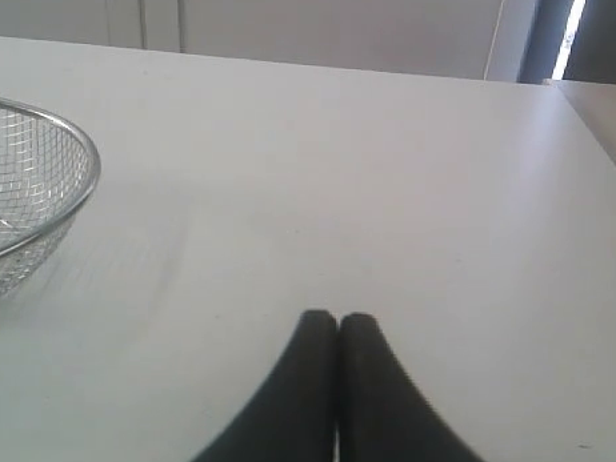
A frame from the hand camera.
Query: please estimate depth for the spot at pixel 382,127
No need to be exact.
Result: The depth is 56 centimeters.
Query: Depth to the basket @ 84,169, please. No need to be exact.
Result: Maybe 39 centimeters.
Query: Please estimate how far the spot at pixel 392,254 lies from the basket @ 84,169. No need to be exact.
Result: Around 19 centimeters, point to point.
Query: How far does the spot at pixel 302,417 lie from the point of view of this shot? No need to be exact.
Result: About 8 centimeters from the camera.
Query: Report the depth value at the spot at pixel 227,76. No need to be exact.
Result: Estimated at 64 centimeters.
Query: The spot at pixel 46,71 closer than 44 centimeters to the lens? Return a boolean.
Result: False
